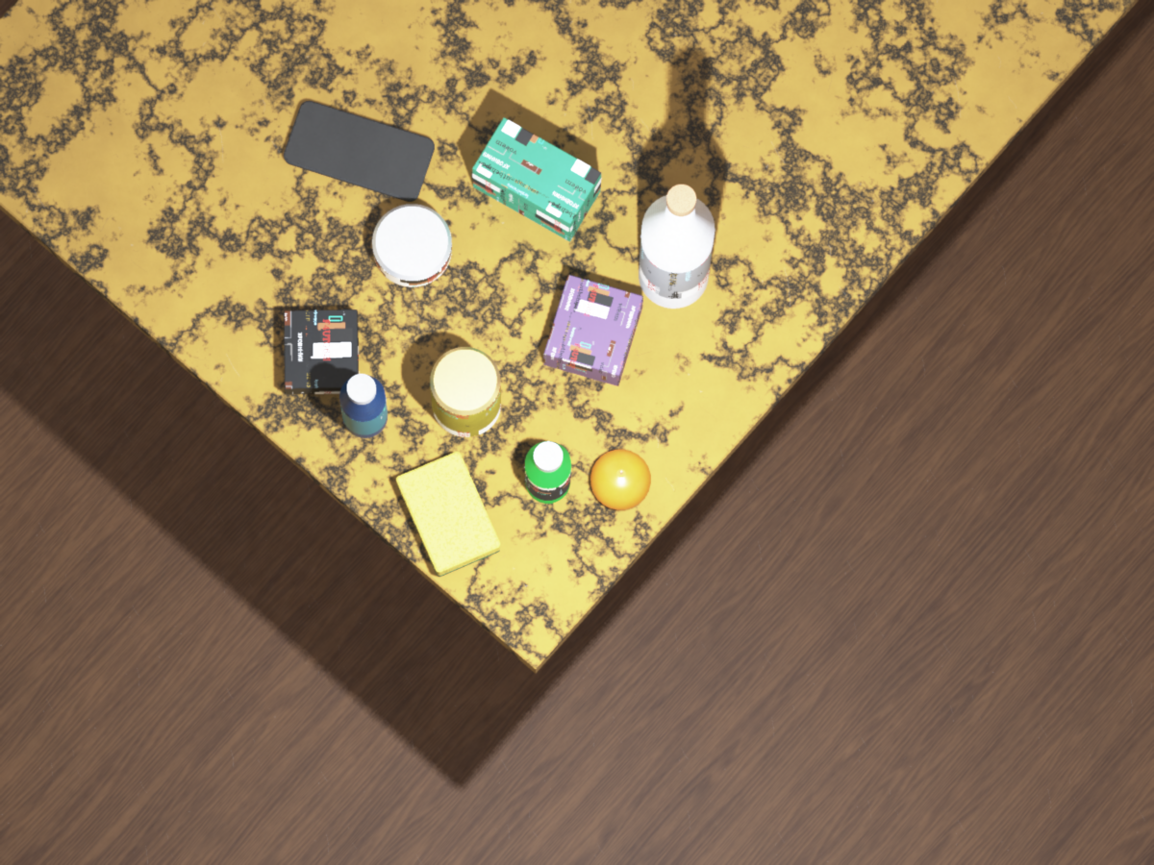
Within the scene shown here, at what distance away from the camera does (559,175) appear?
544.7cm

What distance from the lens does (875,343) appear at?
615.4 cm

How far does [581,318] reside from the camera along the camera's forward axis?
5438mm

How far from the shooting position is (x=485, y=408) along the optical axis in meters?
5.36

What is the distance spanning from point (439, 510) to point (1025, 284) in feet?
3.47

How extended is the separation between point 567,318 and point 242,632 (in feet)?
2.70

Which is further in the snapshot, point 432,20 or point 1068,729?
point 1068,729

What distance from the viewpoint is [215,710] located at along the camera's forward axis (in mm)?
6046

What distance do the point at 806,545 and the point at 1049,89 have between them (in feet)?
2.56

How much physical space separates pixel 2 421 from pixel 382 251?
0.83 metres

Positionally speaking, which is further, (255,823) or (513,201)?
(255,823)

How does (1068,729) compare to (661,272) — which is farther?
(1068,729)

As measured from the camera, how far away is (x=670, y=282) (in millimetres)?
5387

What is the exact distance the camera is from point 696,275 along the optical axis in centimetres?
538.3

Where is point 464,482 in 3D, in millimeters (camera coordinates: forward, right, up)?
(5418, -120, -53)

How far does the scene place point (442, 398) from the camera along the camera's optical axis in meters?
5.36

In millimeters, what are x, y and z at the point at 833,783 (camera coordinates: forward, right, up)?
(6033, 302, -415)

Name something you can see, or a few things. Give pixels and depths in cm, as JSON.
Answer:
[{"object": "box", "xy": [593, 330], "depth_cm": 543.5}, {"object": "can", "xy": [465, 391], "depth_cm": 535.8}]
